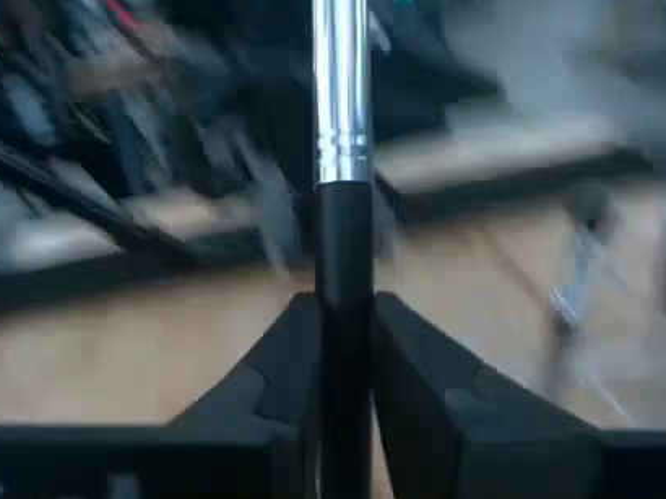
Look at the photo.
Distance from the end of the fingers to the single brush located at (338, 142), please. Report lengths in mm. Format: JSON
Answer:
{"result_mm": 38}
